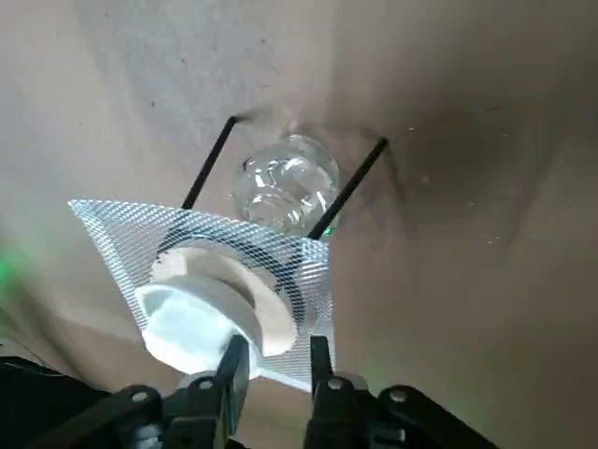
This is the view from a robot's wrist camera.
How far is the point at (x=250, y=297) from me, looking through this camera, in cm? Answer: Around 16.0 cm.
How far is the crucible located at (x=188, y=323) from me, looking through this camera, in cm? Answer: Around 15.1 cm.
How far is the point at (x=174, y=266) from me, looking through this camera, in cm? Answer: Around 16.4 cm.
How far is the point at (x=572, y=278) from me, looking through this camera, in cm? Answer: Around 25.5 cm.
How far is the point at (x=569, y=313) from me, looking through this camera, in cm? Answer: Around 27.5 cm.
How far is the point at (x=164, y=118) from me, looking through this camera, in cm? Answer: Around 28.2 cm.
